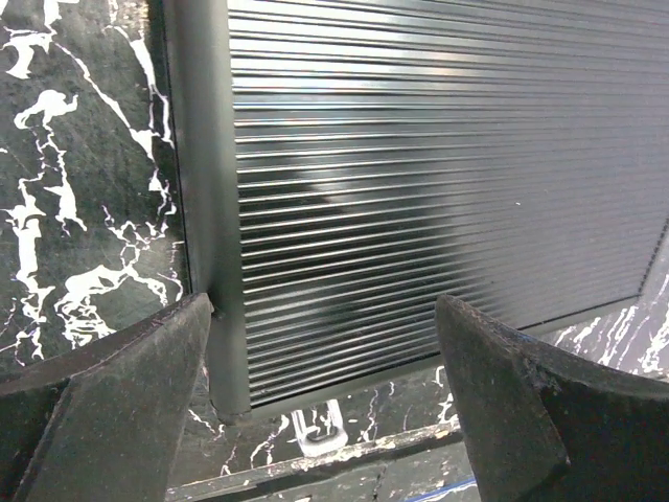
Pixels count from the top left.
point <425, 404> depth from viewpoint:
338 mm
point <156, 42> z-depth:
161 mm
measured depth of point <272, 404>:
178 mm
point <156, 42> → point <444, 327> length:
155 mm
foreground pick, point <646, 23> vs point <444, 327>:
point <444, 327>
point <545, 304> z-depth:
237 mm
